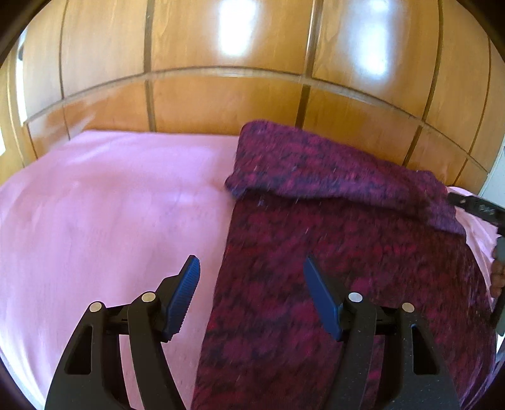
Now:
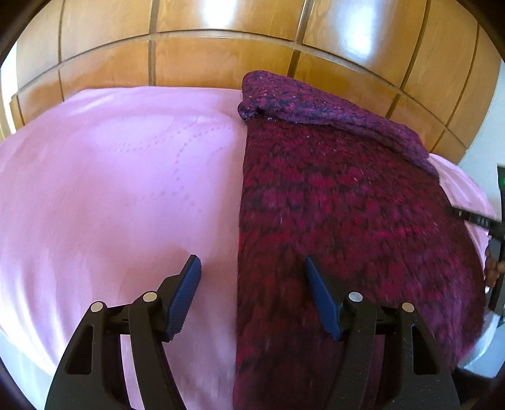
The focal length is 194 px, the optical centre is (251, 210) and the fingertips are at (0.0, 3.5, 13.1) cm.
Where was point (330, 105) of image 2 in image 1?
[341, 175]
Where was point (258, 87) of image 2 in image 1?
[252, 151]
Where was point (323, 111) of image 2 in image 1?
[331, 187]
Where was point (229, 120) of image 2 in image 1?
[215, 199]
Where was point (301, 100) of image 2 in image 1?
[304, 171]
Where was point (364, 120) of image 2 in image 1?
[384, 190]
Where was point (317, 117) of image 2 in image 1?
[324, 194]
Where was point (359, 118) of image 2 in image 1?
[377, 188]
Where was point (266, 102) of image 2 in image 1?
[256, 179]
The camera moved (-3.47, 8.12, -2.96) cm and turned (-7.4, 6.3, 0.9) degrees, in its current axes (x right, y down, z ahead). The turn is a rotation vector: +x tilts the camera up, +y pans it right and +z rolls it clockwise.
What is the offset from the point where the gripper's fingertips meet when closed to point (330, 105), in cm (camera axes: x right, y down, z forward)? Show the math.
In image 1: (341, 175)
Lens distortion: too large to triangulate
Estimated depth ≈ 22.6 cm
Right of the camera ≈ 11.0 cm
Down from the camera ≈ -14.6 cm
From the fingertips = (right, down, depth) - fingertips = (11.0, -14.6, 22.6) - (0.0, 3.5, 13.1) = (11.0, -18.1, 9.5) cm
Between the fingers? no
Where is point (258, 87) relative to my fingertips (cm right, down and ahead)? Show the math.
In image 1: (252, 151)
Lens distortion: too large to triangulate
Estimated depth ≈ 24.7 cm
Right of the camera ≈ 1.0 cm
Down from the camera ≈ -18.3 cm
From the fingertips = (right, down, depth) - fingertips = (1.0, -18.3, 24.7) - (0.0, 3.5, 13.1) = (1.0, -21.8, 11.6) cm
Between the fingers? no
